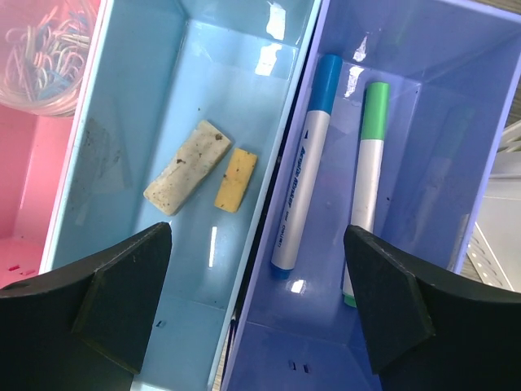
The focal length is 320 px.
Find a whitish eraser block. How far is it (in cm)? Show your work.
Pixel: (201, 152)
Endpoints: (156, 207), (218, 131)
Apparent size = sqrt((218 - 156)^2 + (207 - 131)^2) = 98 px
Physical size ≈ 5.4 cm
Distance from the camera = focal length * physical size / apparent size = 320 * 5.4 / 98 = 17.6 cm
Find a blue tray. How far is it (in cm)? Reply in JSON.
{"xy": [176, 64], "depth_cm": 18.3}
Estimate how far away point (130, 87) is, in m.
0.14
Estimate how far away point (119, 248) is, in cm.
11.1
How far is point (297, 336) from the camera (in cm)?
18.7
